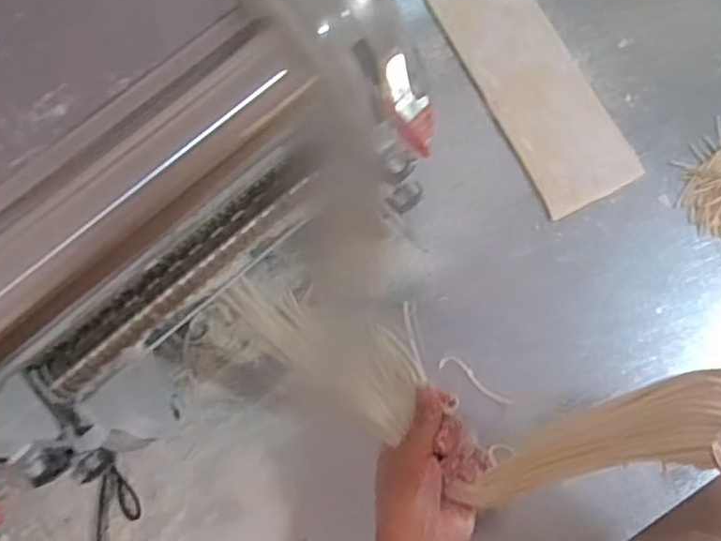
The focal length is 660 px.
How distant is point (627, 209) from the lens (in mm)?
653

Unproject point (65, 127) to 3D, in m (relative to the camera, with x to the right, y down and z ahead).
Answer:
(-0.154, -0.078, 0.378)

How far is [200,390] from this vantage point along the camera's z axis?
650mm

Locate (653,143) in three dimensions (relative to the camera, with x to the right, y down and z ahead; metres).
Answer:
(0.317, -0.136, 0.668)

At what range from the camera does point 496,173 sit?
675 millimetres

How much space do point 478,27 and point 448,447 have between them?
45.1 centimetres

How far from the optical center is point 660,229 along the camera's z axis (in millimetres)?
643

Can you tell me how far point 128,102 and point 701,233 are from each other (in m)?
0.544

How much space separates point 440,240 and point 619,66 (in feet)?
0.947

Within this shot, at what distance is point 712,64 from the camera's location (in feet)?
2.275

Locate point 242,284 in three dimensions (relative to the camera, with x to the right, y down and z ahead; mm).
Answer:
(-109, 12, 667)

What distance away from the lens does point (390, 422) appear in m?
0.565

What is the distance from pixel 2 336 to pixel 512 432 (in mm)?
427

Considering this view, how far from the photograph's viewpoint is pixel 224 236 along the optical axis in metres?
0.473

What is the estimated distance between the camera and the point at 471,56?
0.707 meters

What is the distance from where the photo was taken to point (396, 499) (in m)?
0.507

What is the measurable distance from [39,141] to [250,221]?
13.9 centimetres
